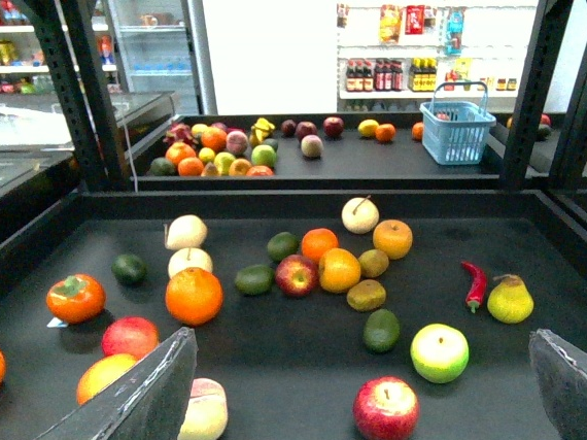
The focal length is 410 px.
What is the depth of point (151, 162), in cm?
146.4
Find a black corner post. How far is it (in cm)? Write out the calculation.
Position in the image: (551, 40)
Edges: (520, 89), (546, 96)
Apparent size = sqrt((546 - 520)^2 + (96 - 89)^2) = 27 px
Physical size: about 6.4 cm
Depth = focal length * physical size / apparent size = 410 * 6.4 / 27 = 97.2 cm
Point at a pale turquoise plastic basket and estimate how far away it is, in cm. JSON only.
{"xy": [455, 141], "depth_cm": 143.3}
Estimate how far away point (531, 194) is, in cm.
105.4
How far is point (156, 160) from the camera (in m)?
1.35
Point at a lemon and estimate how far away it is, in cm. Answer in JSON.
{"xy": [369, 126], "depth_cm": 179.7}
